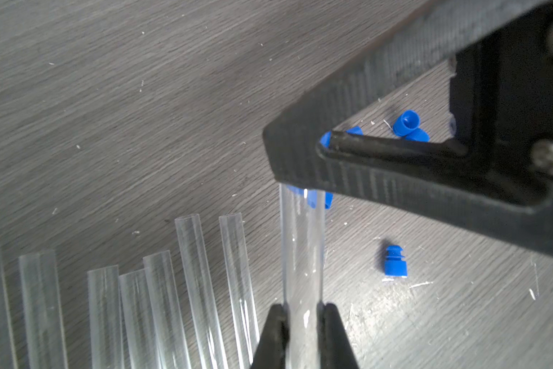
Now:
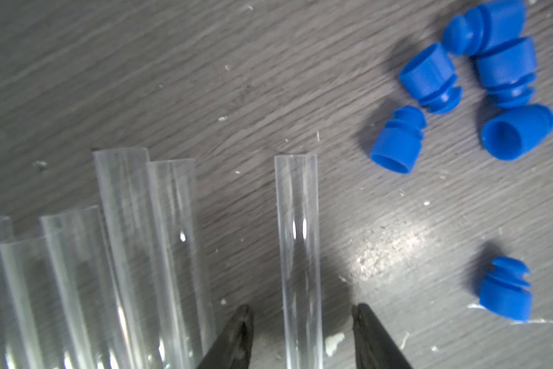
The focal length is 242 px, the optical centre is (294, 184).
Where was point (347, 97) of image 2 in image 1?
hidden
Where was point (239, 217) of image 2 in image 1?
[247, 246]
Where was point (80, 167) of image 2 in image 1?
[158, 230]
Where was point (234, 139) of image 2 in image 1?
[241, 204]
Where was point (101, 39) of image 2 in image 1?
[172, 165]
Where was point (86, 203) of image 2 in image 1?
[161, 250]
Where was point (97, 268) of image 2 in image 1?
[166, 290]
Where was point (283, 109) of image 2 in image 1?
[264, 186]
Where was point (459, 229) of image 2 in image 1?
[366, 235]
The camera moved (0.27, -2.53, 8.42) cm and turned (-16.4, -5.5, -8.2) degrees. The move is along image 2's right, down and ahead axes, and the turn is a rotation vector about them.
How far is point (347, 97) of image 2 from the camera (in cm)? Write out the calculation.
In image 1: hidden, so can't triangulate
Depth: about 9.1 cm
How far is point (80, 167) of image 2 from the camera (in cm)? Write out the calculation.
In image 1: (158, 230)
Lens distortion: small
Corrected for the turn = (158, 230) rotated by (16.4, 5.5, 8.2) degrees = (187, 142)
Shift in x = 187 - 80 = 107 px
Pixels from centre = 187 - 294 = -107 px
Depth = (focal length * move right - pixels from centre * move ahead) / shift = (242 * 0.27 - (-107) * 8.42) / 107 = (65.34 - (-900.94)) / 107 = 966.28 / 107 = 9.0 cm
